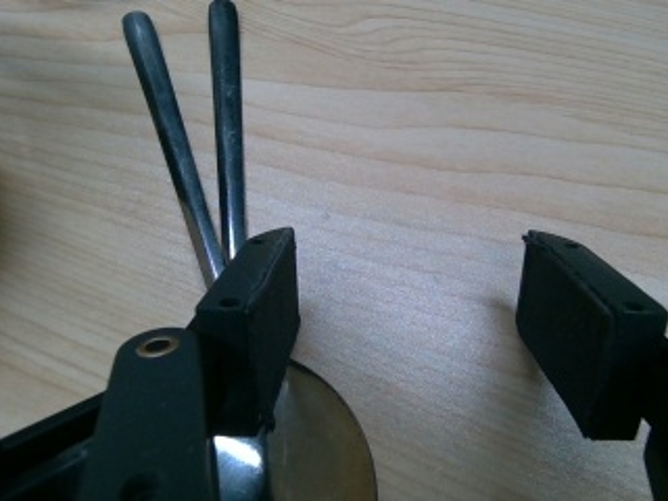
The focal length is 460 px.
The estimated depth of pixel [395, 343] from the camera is 104 mm.
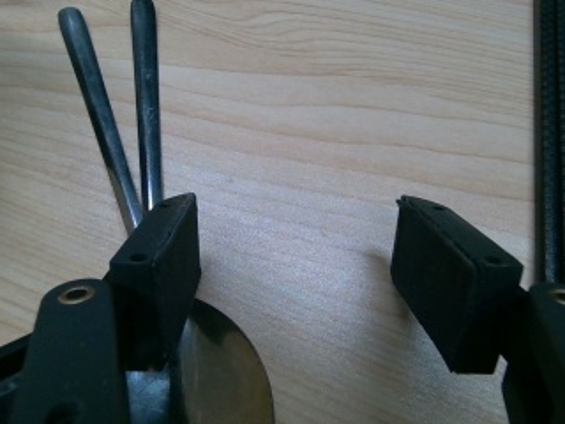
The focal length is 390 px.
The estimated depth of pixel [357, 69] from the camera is 149 mm.
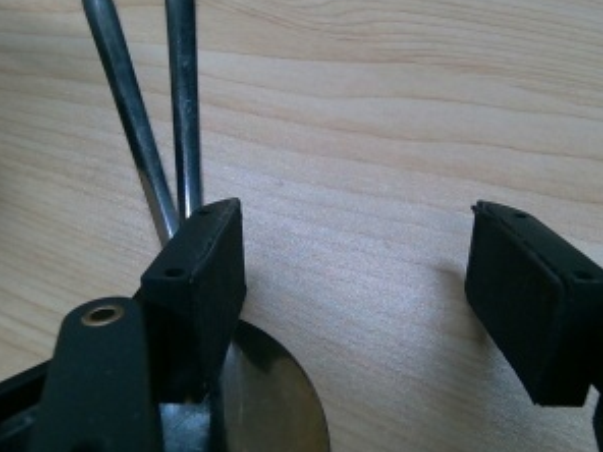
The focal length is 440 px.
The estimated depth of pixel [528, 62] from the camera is 143 mm.
